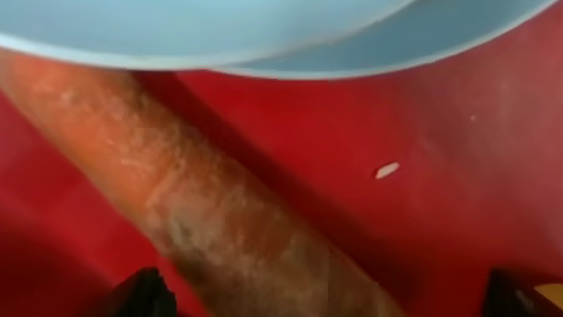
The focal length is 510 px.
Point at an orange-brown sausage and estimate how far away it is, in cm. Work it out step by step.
Location: (281, 278)
Opposite edges: (161, 254), (248, 170)
Apparent size = √((248 - 161)² + (254 - 170)²) = 121 px
Physical size ≈ 2.3 cm
Depth = focal length · physical size / apparent size = 510 · 2.3 / 121 = 9.7 cm
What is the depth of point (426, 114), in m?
0.129
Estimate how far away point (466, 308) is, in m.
0.147
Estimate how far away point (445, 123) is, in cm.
13.1
